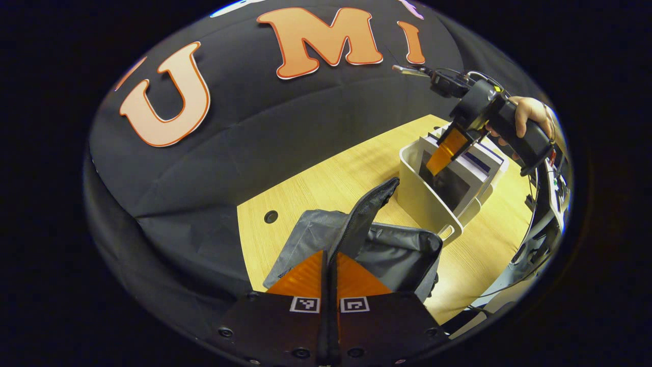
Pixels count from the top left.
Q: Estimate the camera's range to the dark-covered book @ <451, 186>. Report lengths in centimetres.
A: 26.6 centimetres
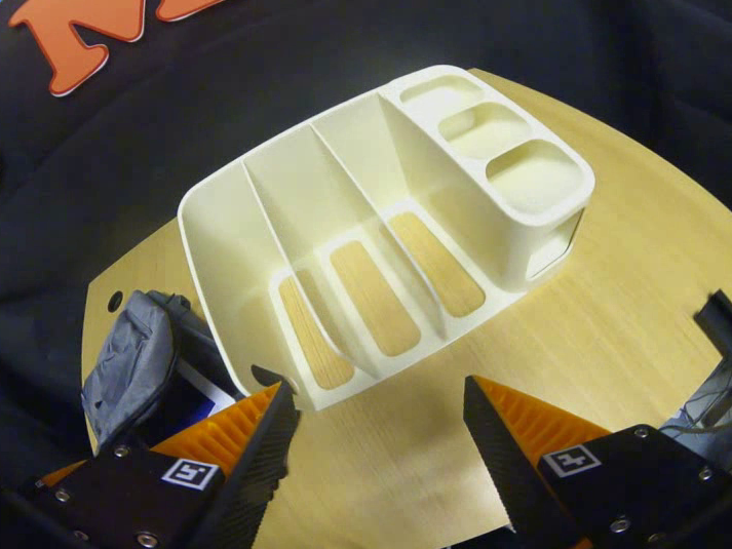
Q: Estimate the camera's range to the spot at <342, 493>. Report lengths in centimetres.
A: 30.4 centimetres
